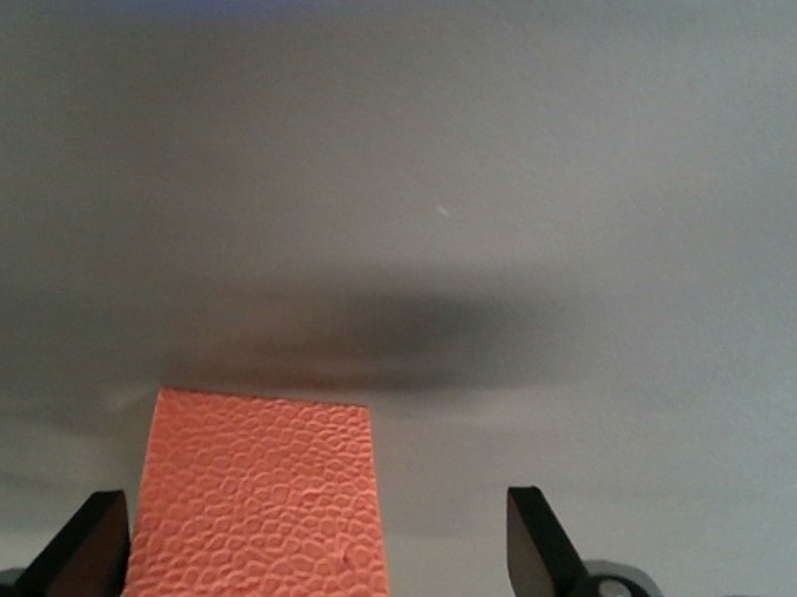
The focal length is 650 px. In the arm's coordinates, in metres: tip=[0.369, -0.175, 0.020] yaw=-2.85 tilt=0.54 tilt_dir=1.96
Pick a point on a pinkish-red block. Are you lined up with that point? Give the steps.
Pinkish-red block: pixel (260, 566)
Going straight down, the gripper lands at: (319, 502)
Gap right in the image ≈ -0.013 m
Gap up in the image ≈ 0.014 m (measured parallel to the ground, though from here the point appears below the landing spot)
Image right, in the arm's axes = (cos(yaw), sin(yaw)) = (cos(-2.85), sin(-2.85)) = (-0.958, -0.287)
Image up, in the arm's axes = (-sin(yaw), cos(yaw)) = (0.287, -0.958)
Move = gap right * image right + gap up * image up = -0.013 * (-0.958, -0.287) + 0.014 * (0.287, -0.958) = (0.016, -0.010) m
Goal = tip + move = (0.369, -0.175) + (0.016, -0.010) = (0.385, -0.185) m
Distance to move = sqrt(0.016^2 + (-0.010)^2) = 0.019 m
Lined up (within 0.02 m)? 0.019 < 0.02, so yes
